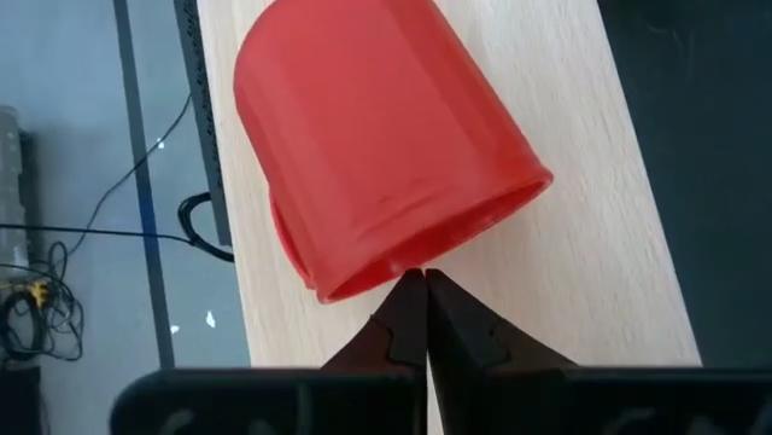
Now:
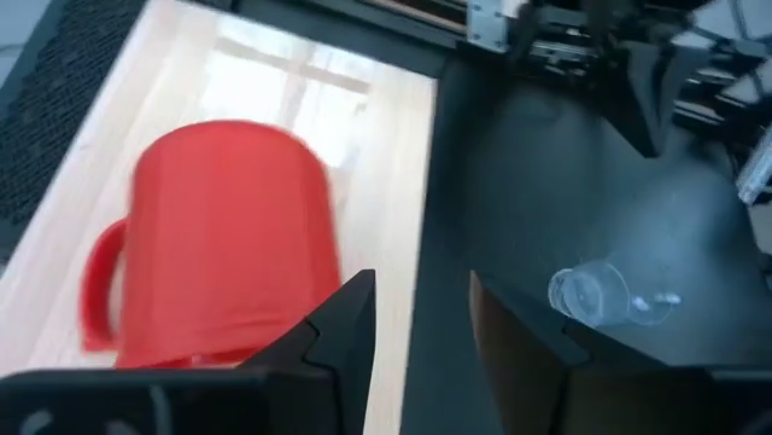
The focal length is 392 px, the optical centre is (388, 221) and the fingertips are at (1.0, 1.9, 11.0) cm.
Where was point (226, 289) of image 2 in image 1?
[371, 179]
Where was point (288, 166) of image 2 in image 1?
[376, 12]
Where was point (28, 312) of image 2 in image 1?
[262, 276]
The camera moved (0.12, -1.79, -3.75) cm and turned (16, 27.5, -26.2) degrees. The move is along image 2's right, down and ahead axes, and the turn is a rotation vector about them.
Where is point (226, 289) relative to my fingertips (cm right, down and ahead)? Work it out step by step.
Match in image 1: (371, 179)
Lens distortion: small
With the camera's turn undone = (371, 179) rotated by (-16, -27.5, 26.2) degrees = (165, 238)
Parallax in x = 165 − 226 = -61 px
Pixels from centre = 165 − 388 = -223 px
Depth = (focal length × move right − pixels from centre × move ahead) ÷ parallax = (392 × 0.12 − (-223) × (-3.75)) ÷ (-61) = (47.04 − 836.25) ÷ (-61) = -789.21 ÷ (-61) = 12.9 cm
Right of the camera = (x − centre x) × depth ÷ focal length = (226 − 388) × 12.9 ÷ 392 = -5.3 cm
Down from the camera = (y − centre y) × depth ÷ focal length = (289 − 221) × 12.9 ÷ 392 = 2.2 cm
From the fingertips = (right, down, depth) − fingertips = (-5.3, 2.2, 12.9) − (1.0, 1.9, 11.0) = (-6.3, 0.3, 1.9) cm
If I closed now, would that point be between the fingertips? no
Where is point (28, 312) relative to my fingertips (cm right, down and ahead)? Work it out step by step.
Match in image 1: (262, 276)
Lens distortion: small
With the camera's turn undone = (262, 276) rotated by (-16, -27.5, 26.2) degrees = (-76, 288)
Parallax in x = -76 − 28 = -104 px
Pixels from centre = -76 − 388 = -464 px
Depth = (focal length × move right − pixels from centre × move ahead) ÷ parallax = (392 × 0.12 − (-464) × (-3.75)) ÷ (-104) = (47.04 − 1740) ÷ (-104) = -1692.96 ÷ (-104) = 16.3 cm
Right of the camera ≈ -15.2 cm
Down from the camera ≈ 3.8 cm
From the fingertips = (right, down, depth) − fingertips = (-15.2, 3.8, 16.3) − (1.0, 1.9, 11.0) = (-16.2, 1.9, 5.3) cm
If I closed now, would that point be between the fingertips? no
